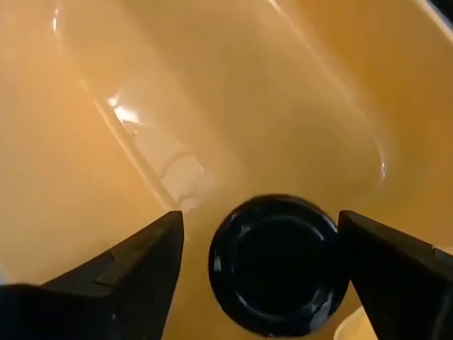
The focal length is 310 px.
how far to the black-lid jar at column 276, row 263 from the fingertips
0.6 inches
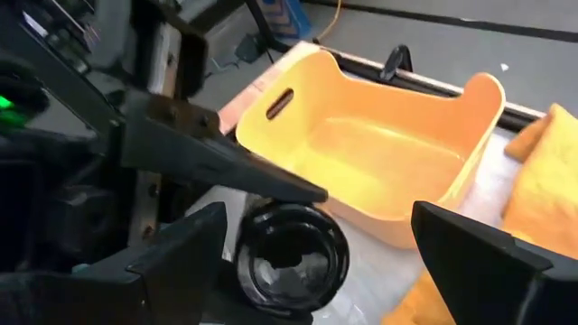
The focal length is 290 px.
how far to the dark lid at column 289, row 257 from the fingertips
0.8 inches
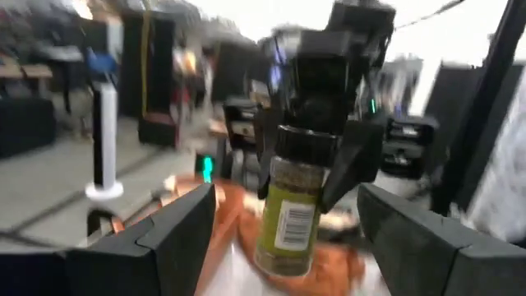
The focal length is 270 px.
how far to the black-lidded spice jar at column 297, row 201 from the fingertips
2.9 inches
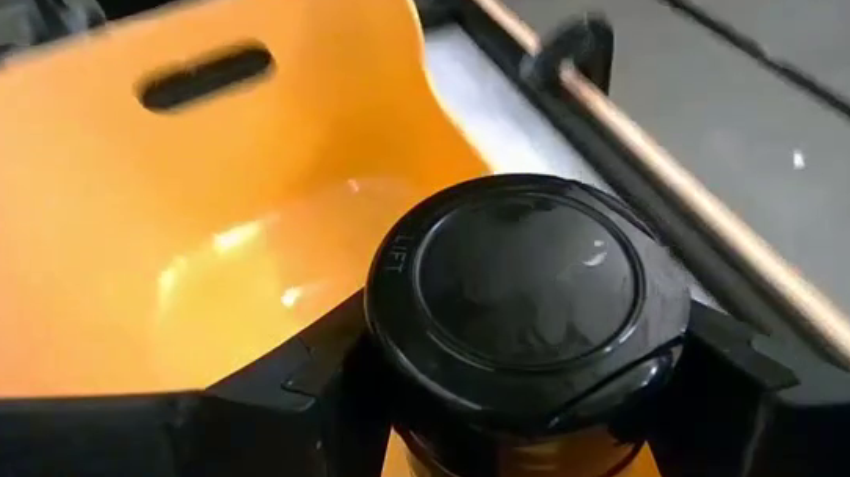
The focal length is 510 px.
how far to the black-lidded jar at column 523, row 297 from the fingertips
1.4 inches
